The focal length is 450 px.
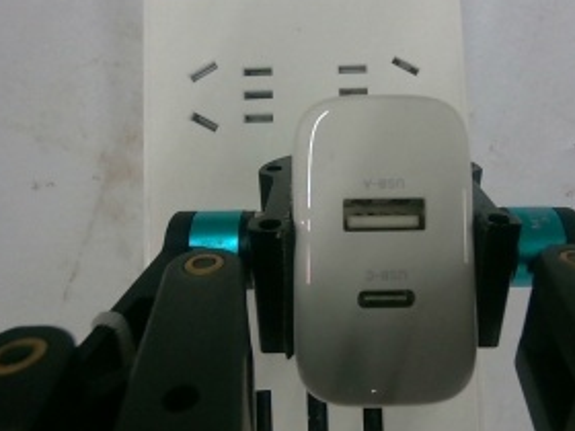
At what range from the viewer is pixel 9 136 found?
0.509ft

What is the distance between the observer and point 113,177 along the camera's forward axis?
5.96 inches

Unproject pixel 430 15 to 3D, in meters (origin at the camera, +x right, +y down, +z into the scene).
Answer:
(0.039, -0.054, 0.118)

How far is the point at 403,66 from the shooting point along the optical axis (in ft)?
0.386

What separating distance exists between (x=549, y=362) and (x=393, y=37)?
89 mm

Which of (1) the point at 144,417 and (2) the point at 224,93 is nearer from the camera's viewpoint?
(1) the point at 144,417

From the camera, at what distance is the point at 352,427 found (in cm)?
11.1

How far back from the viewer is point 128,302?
3.03 inches

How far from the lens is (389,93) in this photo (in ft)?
0.384

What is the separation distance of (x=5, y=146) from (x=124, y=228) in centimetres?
4.8

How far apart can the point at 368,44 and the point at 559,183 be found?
0.081 metres

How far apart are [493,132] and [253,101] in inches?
3.21

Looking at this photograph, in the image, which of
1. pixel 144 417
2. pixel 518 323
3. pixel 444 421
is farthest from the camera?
pixel 518 323

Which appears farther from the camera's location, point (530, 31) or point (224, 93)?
point (530, 31)

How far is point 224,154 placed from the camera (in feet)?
0.391

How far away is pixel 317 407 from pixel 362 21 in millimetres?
102

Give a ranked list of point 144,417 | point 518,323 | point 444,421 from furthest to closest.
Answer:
point 518,323, point 444,421, point 144,417

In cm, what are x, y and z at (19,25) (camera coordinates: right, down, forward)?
(-8.9, -6.4, 15.8)

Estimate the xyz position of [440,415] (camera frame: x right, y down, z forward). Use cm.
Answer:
(3.9, 5.1, 10.9)

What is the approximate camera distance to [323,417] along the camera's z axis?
0.112 meters

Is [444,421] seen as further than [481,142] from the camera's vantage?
No

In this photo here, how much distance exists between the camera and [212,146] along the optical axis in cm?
12.0

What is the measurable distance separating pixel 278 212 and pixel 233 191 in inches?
1.42
